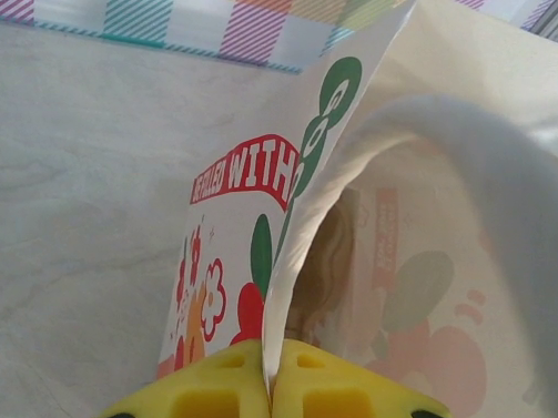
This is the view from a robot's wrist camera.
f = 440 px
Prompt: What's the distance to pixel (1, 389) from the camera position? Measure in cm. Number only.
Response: 29.6

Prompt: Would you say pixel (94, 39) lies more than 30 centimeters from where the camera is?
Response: yes

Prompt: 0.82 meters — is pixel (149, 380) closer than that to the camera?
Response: yes

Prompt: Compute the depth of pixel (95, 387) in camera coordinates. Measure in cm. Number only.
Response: 32.0

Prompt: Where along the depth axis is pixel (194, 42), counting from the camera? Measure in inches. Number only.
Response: 26.1

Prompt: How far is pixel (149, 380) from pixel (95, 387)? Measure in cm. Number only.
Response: 3.9

